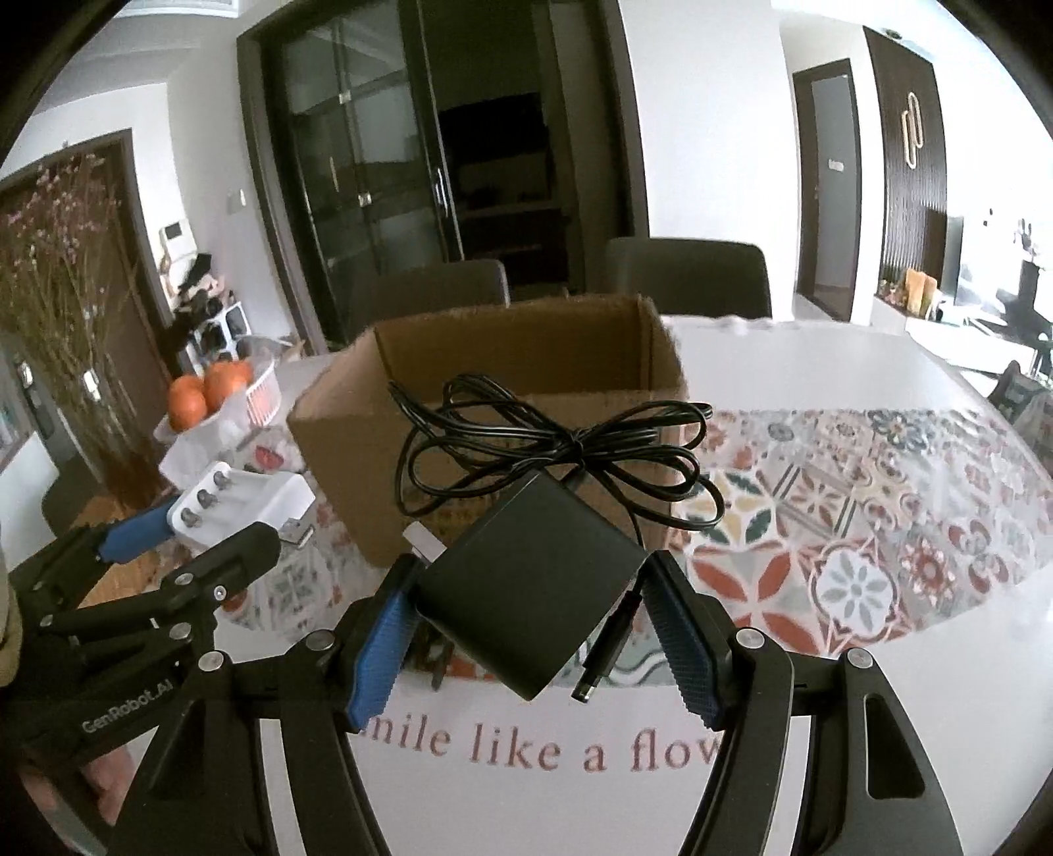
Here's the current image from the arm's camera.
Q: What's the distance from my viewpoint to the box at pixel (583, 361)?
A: The box at pixel (583, 361) sits about 32.1 cm away.
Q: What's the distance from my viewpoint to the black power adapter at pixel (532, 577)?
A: The black power adapter at pixel (532, 577) sits about 8.9 cm away.
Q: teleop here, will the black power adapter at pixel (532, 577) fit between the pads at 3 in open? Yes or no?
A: Yes.
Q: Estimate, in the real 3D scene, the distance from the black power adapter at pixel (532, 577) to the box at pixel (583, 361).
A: Roughly 25.7 cm in a straight line.
